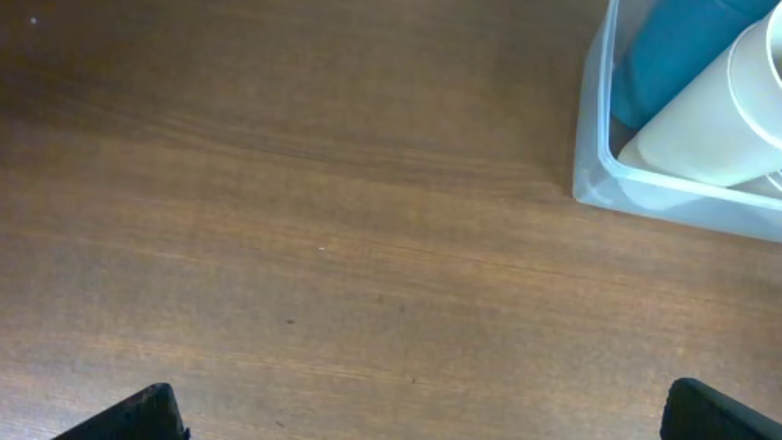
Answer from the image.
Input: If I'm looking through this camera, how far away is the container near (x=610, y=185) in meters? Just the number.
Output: 0.392
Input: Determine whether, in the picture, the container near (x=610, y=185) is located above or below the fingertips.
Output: above
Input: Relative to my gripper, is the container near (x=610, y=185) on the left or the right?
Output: right
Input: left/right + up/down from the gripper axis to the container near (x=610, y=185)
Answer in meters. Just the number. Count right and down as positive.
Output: [0.142, 0.069]
